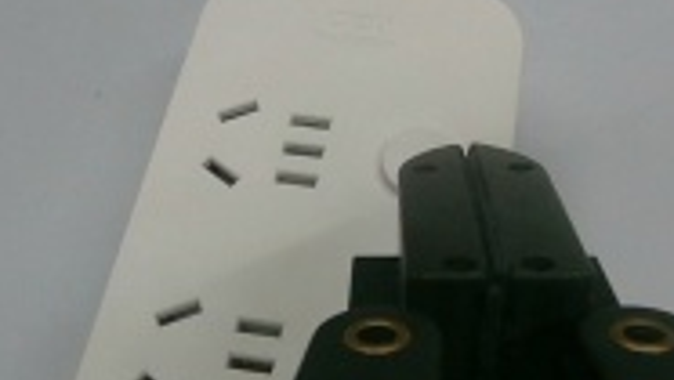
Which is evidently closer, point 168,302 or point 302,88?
point 168,302

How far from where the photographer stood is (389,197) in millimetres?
146

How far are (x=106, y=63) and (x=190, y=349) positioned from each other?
100mm

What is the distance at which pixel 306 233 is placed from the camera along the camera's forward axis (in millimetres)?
143

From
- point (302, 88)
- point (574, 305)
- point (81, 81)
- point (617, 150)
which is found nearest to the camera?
point (574, 305)

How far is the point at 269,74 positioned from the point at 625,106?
0.088 m

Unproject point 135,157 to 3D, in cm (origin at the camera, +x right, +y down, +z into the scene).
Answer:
(-4.7, -0.7, 19.2)

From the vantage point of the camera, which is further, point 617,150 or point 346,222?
point 617,150

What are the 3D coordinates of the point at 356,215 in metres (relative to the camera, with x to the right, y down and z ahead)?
(0.004, 0.005, 0.144)

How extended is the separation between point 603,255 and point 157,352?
0.097 meters

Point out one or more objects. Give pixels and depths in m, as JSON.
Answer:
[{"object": "white power strip", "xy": [320, 70], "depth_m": 0.162}]

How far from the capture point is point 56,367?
16.7 centimetres

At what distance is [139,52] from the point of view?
0.209 m

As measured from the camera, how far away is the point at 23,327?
17.3 cm

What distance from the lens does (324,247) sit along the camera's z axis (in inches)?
5.57

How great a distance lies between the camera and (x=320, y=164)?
0.494 feet

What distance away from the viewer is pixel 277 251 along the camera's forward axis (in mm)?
142

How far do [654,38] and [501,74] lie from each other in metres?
0.066
